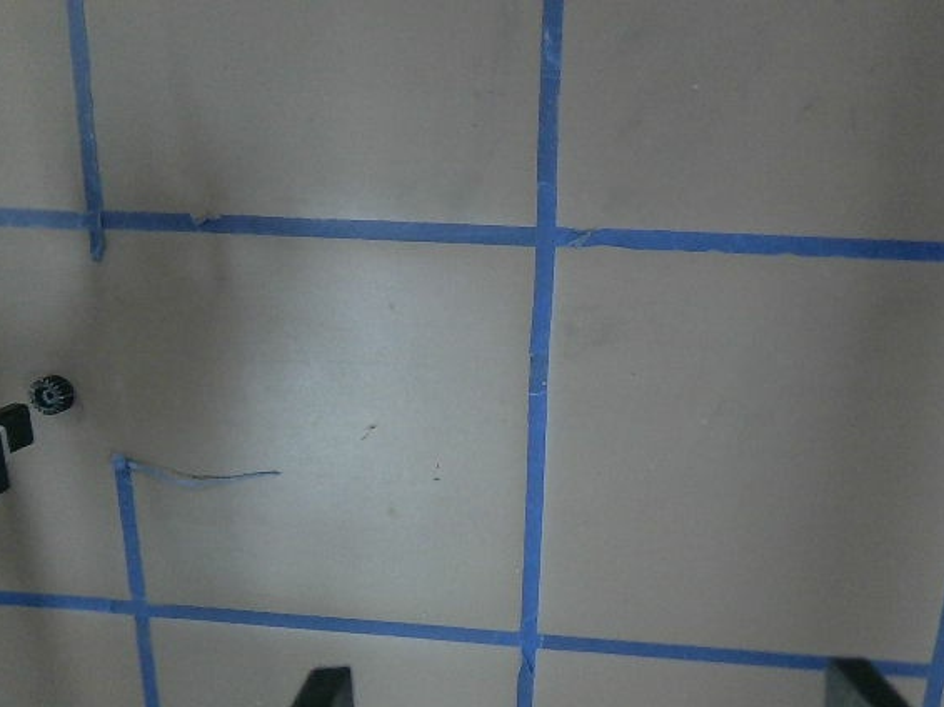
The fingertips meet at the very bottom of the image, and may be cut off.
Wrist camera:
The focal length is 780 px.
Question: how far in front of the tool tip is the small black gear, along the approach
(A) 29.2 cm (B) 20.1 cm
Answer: (A)

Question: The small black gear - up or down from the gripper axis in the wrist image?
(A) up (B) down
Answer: (A)

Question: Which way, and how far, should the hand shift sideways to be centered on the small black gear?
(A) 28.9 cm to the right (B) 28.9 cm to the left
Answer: (B)

